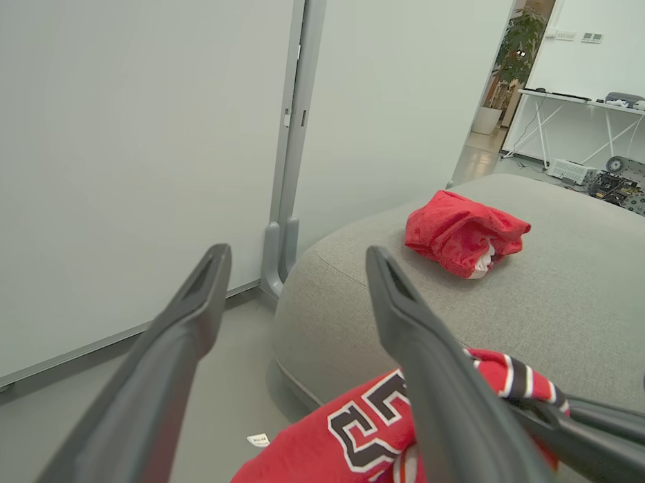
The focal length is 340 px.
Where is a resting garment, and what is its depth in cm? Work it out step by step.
Position in the image: (460, 231)
Edge pixels: (450, 272), (477, 203)
Apparent span = sqrt((477 - 450)**2 + (272 - 203)**2) = 74 px
Actual span ~ 9.3 cm
Depth = focal length * actual span / apparent span = 340 * 9.3 / 74 = 42.7 cm
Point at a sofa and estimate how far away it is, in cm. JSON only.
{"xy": [570, 290], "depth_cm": 44.9}
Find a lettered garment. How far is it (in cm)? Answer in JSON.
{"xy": [356, 429], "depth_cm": 15.3}
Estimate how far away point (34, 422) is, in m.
0.542
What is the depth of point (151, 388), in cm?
6.3
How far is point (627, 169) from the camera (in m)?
2.426
